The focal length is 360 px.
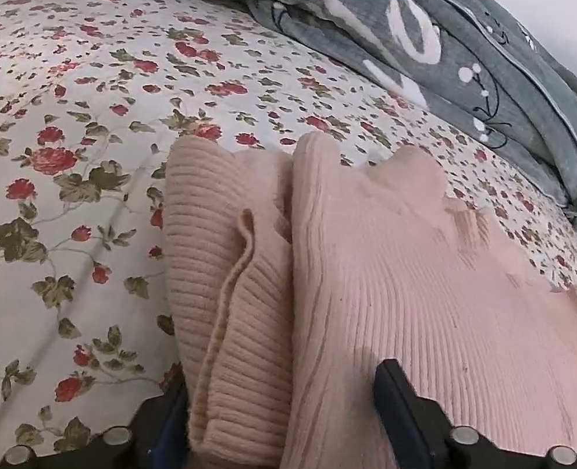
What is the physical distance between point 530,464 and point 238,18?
1.468 feet

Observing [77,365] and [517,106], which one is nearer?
[77,365]

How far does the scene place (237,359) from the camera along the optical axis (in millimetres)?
94

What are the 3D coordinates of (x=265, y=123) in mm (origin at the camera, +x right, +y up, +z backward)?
(-16, 78, -240)

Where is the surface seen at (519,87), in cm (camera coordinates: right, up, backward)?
(32.0, 21.6, -39.6)

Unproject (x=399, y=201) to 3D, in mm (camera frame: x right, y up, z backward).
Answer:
(70, 22, -219)

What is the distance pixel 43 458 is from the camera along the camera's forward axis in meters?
0.058

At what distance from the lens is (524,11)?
1.833 feet

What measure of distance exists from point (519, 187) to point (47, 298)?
54.7 centimetres

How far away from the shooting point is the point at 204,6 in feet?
1.156

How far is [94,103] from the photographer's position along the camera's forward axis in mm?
175

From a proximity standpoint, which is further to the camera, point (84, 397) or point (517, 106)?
point (517, 106)

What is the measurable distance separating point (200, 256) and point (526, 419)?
177 millimetres

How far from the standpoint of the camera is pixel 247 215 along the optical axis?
128mm

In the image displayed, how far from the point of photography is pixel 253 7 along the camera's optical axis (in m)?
0.373

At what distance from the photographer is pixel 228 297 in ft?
0.345

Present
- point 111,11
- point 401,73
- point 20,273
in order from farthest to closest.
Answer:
point 401,73 > point 111,11 > point 20,273

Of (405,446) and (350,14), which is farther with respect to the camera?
(350,14)

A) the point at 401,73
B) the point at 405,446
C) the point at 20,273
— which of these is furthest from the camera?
the point at 401,73

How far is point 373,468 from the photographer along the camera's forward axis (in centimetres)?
8.8

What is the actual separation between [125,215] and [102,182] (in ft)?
0.072

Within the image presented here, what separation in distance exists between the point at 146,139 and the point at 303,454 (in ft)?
0.551
